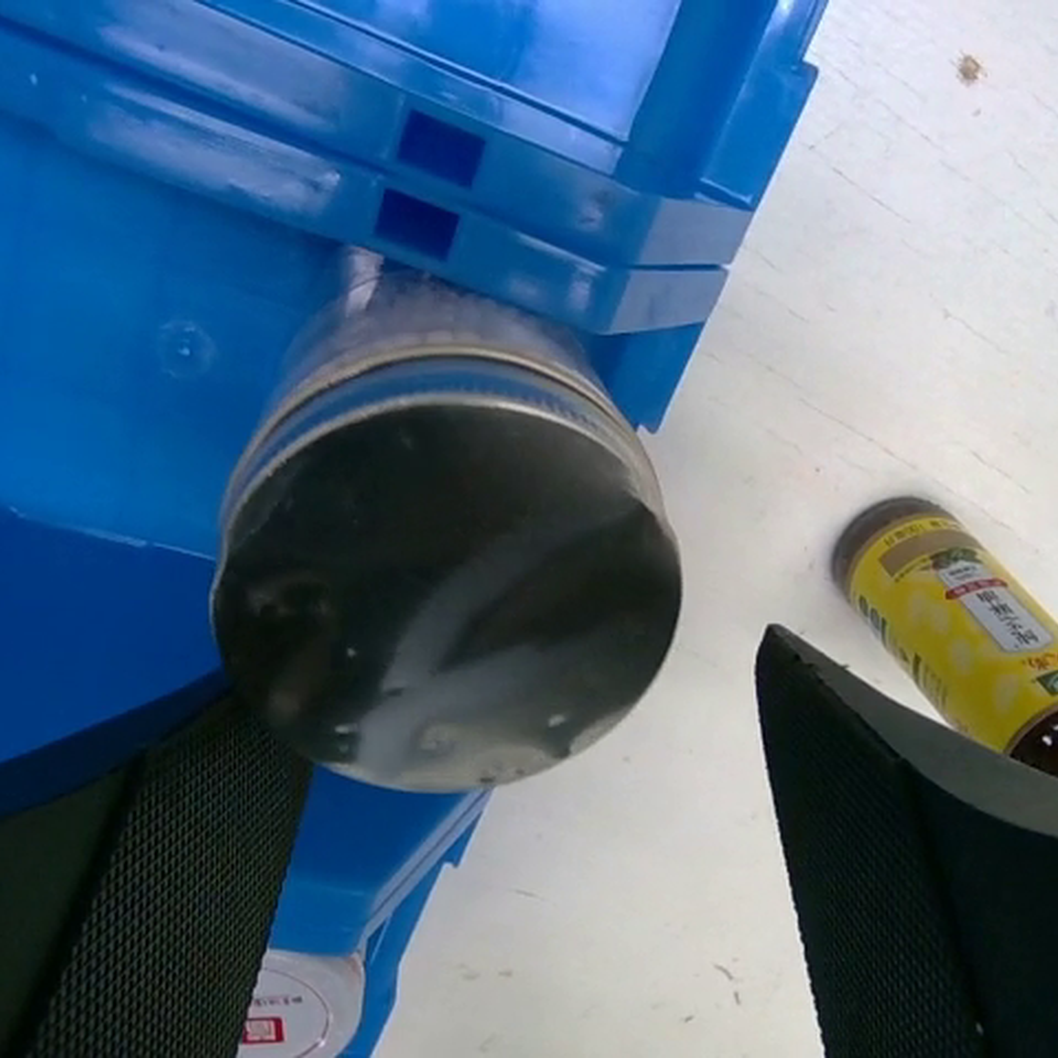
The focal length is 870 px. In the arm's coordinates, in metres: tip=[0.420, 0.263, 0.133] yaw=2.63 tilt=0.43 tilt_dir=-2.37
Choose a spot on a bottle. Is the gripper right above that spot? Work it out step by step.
Bottle: pixel (997, 666)
Going straight down, the gripper lands at: (541, 637)
Error right in the image ≈ 0.118 m
Error up in the image ≈ -0.044 m
Image right, in the arm's axes = (cos(yaw), sin(yaw)) = (cos(2.63), sin(2.63)) = (-0.872, 0.490)
Image up, in the arm's axes = (-sin(yaw), cos(yaw)) = (-0.490, -0.872)
Move = error right × image right + error up × image up = 0.118 × (-0.872, 0.490) + (-0.044) × (-0.490, -0.872) = (-0.081, 0.096) m
Target = tip + move = (0.420, 0.263) + (-0.081, 0.096) = (0.339, 0.359) m
Length of the move = √((-0.081)² + 0.096²) = 0.126 m
Lined up (within 0.02 m)? 0.126 ≥ 0.02, so no
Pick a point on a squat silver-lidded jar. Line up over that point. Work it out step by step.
Squat silver-lidded jar: pixel (448, 596)
Going straight down, the gripper lands at: (541, 637)
Error right in the image ≈ -0.014 m
Error up in the image ≈ 0.032 m
Image right, in the arm's axes = (cos(yaw), sin(yaw)) = (cos(2.63), sin(2.63)) = (-0.872, 0.490)
Image up, in the arm's axes = (-sin(yaw), cos(yaw)) = (-0.490, -0.872)
Move = error right × image right + error up × image up = -0.014 × (-0.872, 0.490) + 0.032 × (-0.490, -0.872) = (-0.003, -0.035) m
Target = tip + move = (0.420, 0.263) + (-0.003, -0.035) = (0.417, 0.228) m
Length of the move = √((-0.003)² + (-0.035)²) = 0.035 m
Lined up already (within 0.02 m)? 0.035 ≥ 0.02, so no
